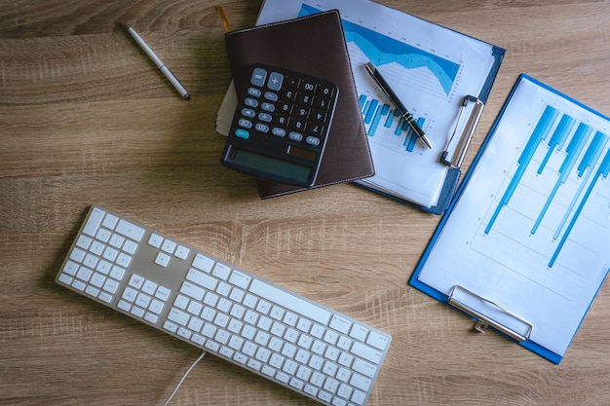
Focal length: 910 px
Of the keyboard key seen at (289, 301) and the black ballpoint pen seen at (397, 102), the one you would call bigger is the black ballpoint pen.
The breadth of the black calculator is about 4.8 in.
The black ballpoint pen seen at (397, 102) measures 0.4 in across.
From the image, the width of the brown leather notebook is estimated at 5.9 in.
The overall length of the clipboard metal clip seen at (489, 314) works out to 4.7 in.
The real-world length of the brown leather notebook comes to approximately 8.9 in.
The 3D distance between the clipboard metal clip seen at (489, 314) and the black calculator seen at (281, 126) comes to 14.5 in.
